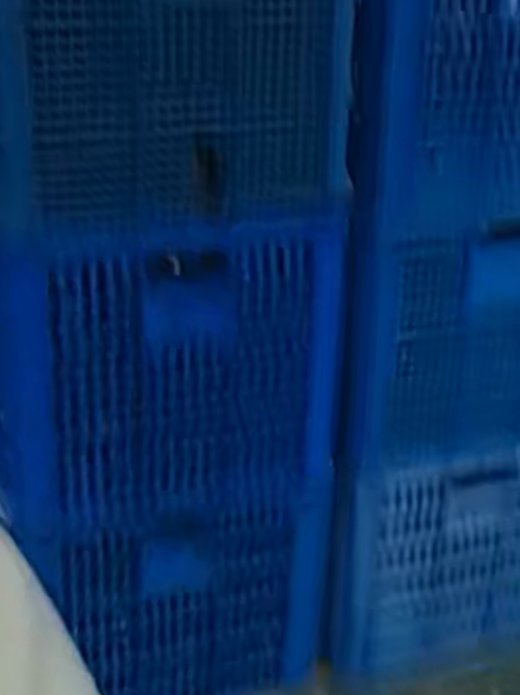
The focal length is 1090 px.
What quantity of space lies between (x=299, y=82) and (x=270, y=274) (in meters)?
0.231

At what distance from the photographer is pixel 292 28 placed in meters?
1.243

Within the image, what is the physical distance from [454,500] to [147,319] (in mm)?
644

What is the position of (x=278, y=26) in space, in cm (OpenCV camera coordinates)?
(2.2, -36.0, 124.9)

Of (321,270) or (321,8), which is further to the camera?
(321,270)

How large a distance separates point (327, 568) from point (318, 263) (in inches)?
19.50

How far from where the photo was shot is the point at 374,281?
1477 millimetres

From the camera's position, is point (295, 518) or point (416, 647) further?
point (416, 647)

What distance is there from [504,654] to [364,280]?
0.783m

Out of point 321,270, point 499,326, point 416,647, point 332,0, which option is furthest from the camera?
point 416,647

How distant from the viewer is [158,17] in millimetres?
1170

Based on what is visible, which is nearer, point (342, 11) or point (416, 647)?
point (342, 11)

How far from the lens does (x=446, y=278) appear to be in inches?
58.11

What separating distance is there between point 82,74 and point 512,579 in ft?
3.655

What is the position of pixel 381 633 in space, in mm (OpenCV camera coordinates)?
(194, 459, 1732)

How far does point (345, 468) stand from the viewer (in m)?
1.595

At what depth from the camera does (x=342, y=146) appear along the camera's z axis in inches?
53.15

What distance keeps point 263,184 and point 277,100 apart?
0.334 ft

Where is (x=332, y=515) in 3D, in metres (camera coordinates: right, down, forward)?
(0.108, 0.249, 1.609)

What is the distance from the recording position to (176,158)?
126.9 cm

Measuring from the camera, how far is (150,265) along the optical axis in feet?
4.287

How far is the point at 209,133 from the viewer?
127.8cm

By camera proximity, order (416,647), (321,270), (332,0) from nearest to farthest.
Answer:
(332,0)
(321,270)
(416,647)
